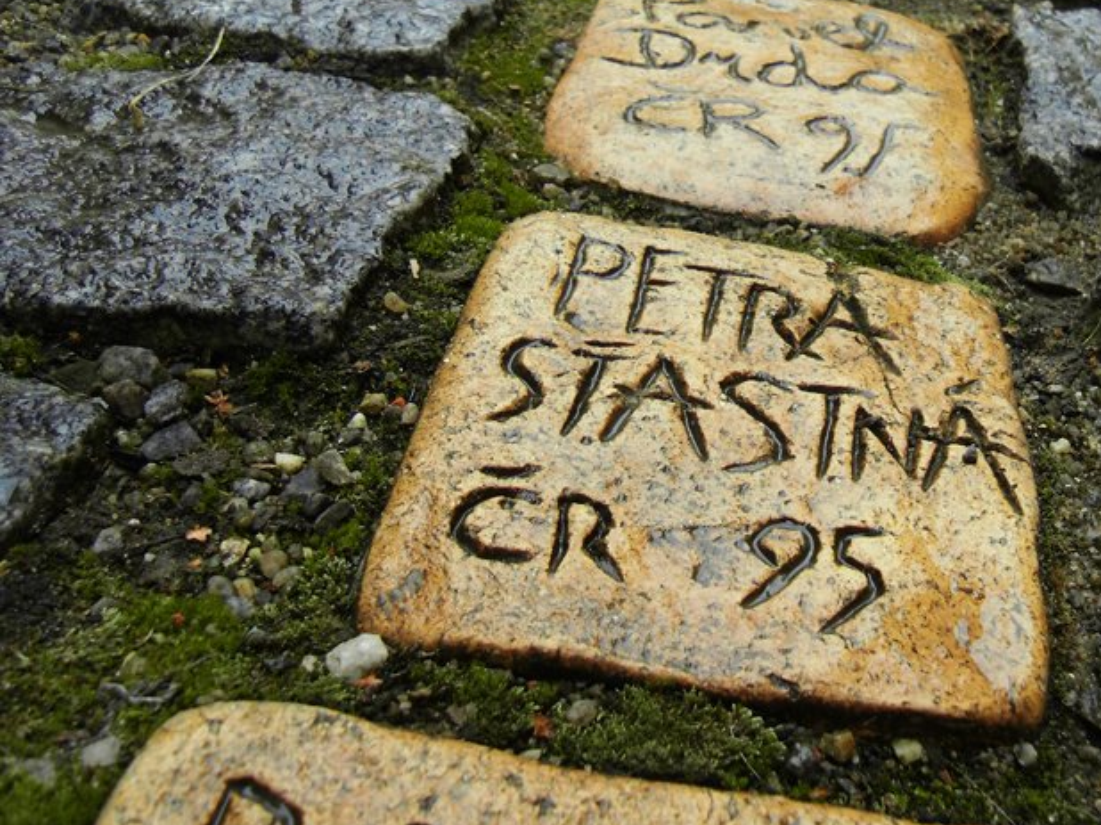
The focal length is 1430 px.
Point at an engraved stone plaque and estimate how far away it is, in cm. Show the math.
Location: (718, 478)
Endpoints: (423, 421), (1032, 540)
Size in pixels = √((1032 − 423)² + (540 − 421)²) = 621 px
Real size ≈ 10.3 cm
Depth = focal length × real size ÷ size in pixels = 1430 × 10.3 ÷ 621 = 23.7 cm
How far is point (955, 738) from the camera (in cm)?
21.5
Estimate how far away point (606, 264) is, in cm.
27.4
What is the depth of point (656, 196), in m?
0.298
